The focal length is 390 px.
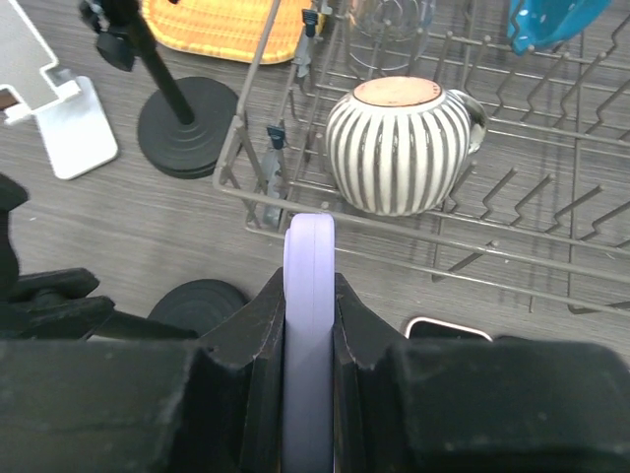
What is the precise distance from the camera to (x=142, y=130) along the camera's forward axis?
0.385 meters

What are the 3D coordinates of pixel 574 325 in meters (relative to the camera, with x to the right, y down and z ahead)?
(0.226, 0.078, 0.334)

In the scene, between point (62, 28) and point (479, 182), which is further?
point (62, 28)

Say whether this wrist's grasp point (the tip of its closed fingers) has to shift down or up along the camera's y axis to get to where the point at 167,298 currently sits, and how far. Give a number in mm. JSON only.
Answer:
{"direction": "down", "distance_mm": 36}

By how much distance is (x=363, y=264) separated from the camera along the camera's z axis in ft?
1.166

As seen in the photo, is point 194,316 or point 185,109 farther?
point 185,109

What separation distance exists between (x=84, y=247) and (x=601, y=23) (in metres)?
0.581

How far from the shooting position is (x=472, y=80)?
0.396 meters

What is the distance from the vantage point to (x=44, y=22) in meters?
0.442

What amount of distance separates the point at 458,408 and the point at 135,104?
0.457 meters

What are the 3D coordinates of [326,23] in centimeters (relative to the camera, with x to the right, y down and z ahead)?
(1.1, -23.5, 42.3)

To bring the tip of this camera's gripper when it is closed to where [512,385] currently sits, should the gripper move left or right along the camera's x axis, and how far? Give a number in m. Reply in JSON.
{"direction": "right", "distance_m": 0.019}

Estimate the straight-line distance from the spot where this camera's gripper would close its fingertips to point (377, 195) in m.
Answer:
0.128

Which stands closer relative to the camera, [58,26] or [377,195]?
[377,195]

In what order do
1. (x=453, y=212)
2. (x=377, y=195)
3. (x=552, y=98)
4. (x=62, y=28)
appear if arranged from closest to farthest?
(x=377, y=195) < (x=453, y=212) < (x=552, y=98) < (x=62, y=28)

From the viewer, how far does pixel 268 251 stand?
14.22 inches

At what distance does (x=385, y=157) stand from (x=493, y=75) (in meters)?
0.243

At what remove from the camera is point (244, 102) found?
0.219 meters

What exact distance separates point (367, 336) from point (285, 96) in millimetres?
267

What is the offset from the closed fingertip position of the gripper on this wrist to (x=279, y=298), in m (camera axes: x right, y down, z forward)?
(-0.008, 0.000, -0.039)

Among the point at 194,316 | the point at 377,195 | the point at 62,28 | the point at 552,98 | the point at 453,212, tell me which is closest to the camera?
the point at 377,195

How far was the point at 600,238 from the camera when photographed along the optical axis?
35.2 cm

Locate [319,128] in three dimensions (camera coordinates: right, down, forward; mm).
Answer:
(3, -110, 394)

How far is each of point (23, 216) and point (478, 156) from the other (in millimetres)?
455

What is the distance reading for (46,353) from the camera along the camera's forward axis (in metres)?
0.033

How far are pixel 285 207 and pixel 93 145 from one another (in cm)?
29.3

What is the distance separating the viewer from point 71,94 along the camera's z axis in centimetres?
35.1
